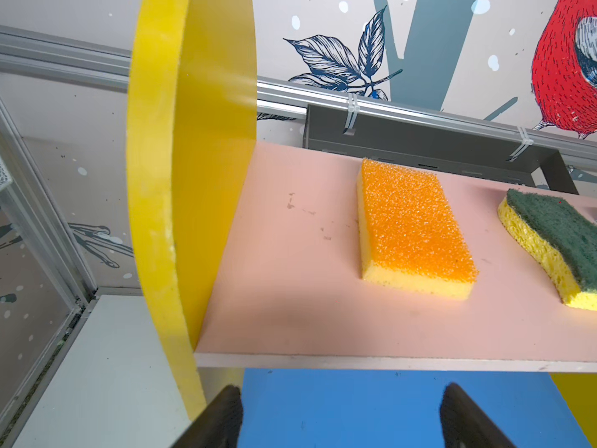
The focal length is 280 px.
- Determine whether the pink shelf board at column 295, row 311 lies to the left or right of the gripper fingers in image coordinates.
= left
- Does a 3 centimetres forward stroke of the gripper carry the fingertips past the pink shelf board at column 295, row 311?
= nope
